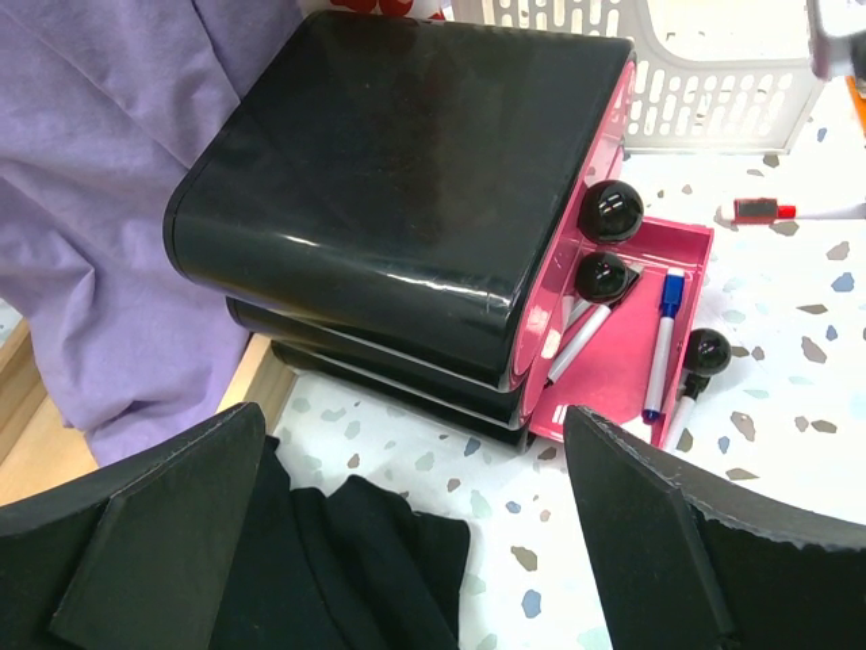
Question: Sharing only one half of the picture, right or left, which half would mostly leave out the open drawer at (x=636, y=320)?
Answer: Left.

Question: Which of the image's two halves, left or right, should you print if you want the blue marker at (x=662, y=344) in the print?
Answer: Right.

